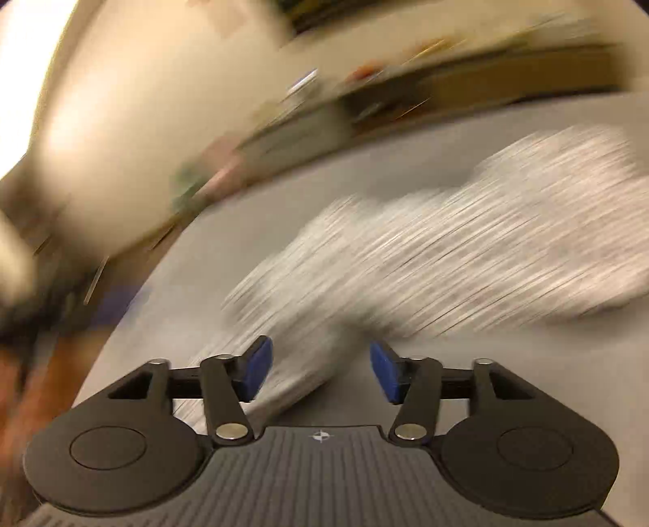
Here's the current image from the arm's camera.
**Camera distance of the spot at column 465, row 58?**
About 1.17 m

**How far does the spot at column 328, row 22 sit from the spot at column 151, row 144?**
About 1.82 m

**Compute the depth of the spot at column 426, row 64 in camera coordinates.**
About 1.26 m

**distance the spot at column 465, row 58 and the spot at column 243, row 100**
About 1.49 m

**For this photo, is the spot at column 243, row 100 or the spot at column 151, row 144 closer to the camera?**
The spot at column 243, row 100

